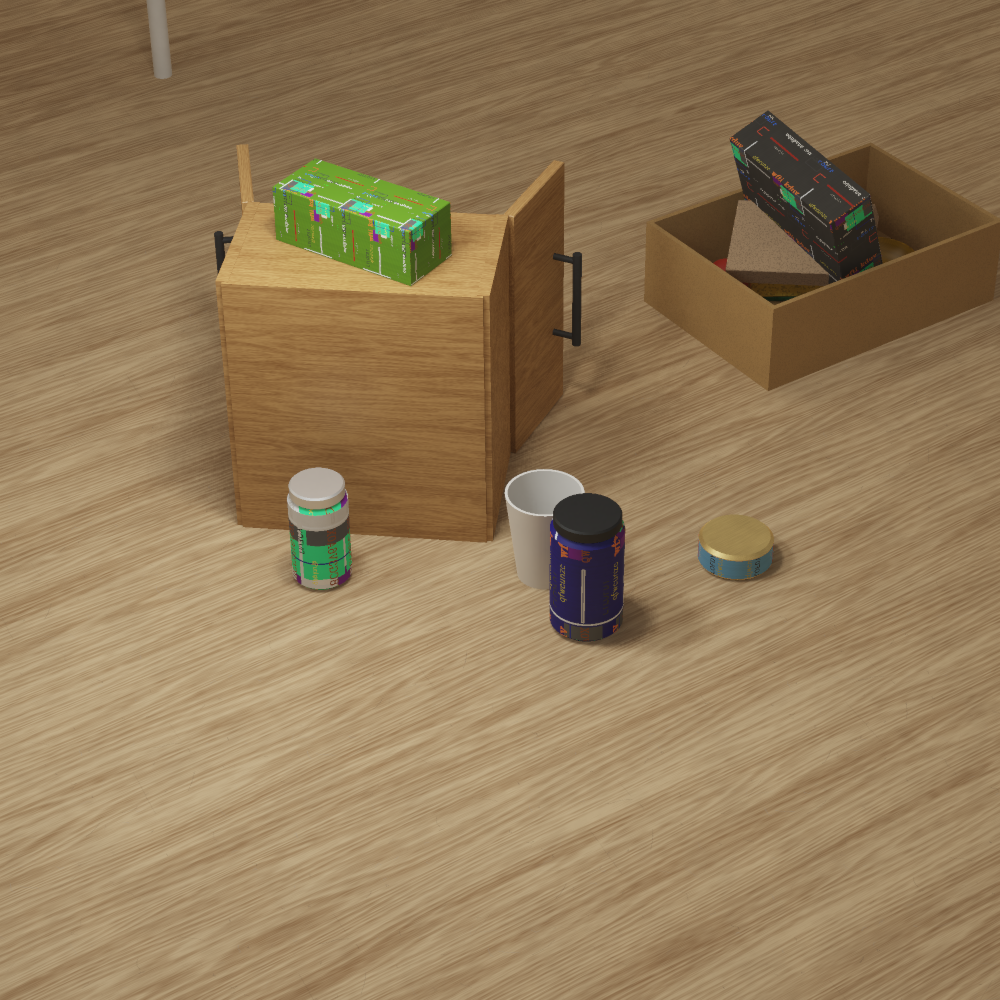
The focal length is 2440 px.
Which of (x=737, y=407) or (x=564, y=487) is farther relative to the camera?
(x=737, y=407)

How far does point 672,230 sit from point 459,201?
0.394 m

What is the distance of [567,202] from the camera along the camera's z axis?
135.24 inches

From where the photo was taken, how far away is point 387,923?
7.606ft

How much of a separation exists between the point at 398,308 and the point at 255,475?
11.48 inches

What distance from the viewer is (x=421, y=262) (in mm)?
2625

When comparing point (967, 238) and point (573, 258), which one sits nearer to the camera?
point (573, 258)

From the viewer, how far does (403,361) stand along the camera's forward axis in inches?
104.89

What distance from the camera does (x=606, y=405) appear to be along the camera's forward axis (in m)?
3.023

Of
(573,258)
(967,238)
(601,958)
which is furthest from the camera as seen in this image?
(967,238)

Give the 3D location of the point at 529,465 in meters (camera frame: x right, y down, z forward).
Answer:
(0.035, -0.041, 2.921)

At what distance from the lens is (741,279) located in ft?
10.335

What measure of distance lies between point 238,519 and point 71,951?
67.5 centimetres

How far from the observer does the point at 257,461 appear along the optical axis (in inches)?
109.00

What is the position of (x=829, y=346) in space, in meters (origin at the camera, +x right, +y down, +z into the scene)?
(0.415, -0.193, 3.070)

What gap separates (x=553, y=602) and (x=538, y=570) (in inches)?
2.95

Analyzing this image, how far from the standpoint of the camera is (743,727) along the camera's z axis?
2.539 m
